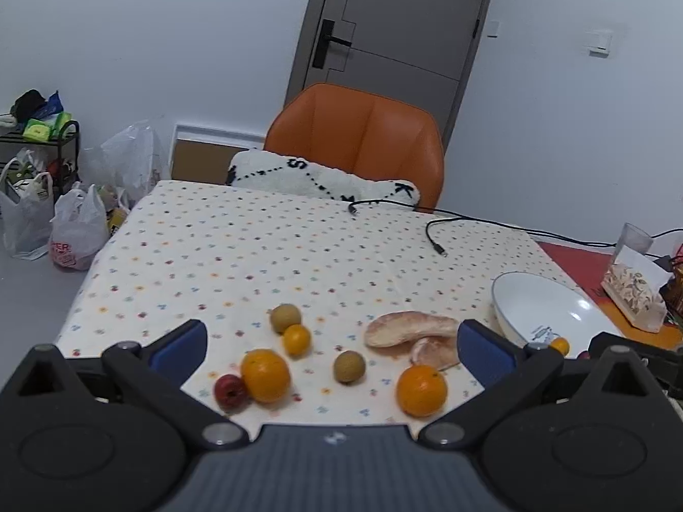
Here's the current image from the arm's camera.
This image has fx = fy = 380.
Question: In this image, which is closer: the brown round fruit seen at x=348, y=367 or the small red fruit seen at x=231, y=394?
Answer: Pretty sure it's the small red fruit.

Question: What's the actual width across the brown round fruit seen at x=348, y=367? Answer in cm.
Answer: Somewhere near 2.6 cm.

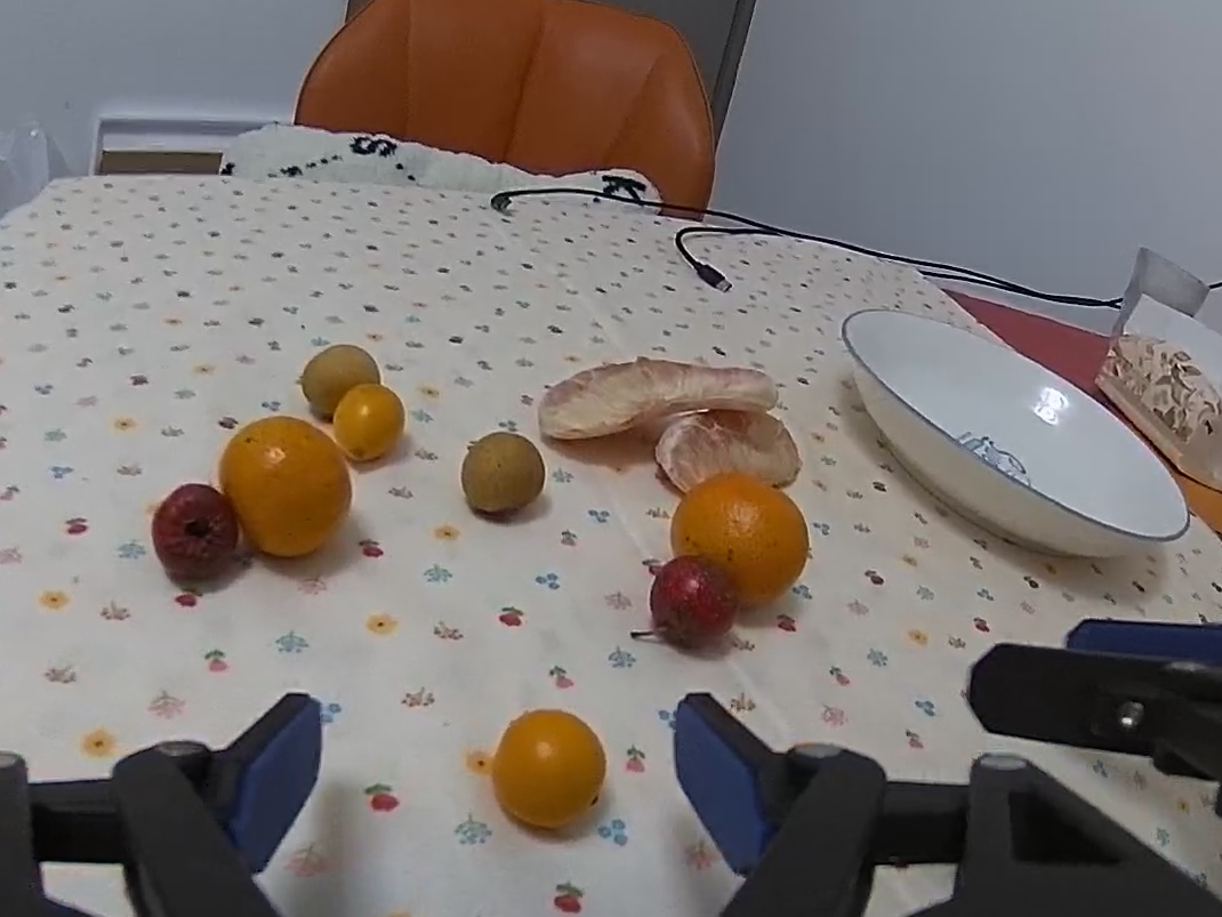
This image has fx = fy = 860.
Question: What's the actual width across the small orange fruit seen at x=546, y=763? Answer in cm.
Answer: Somewhere near 2.4 cm.

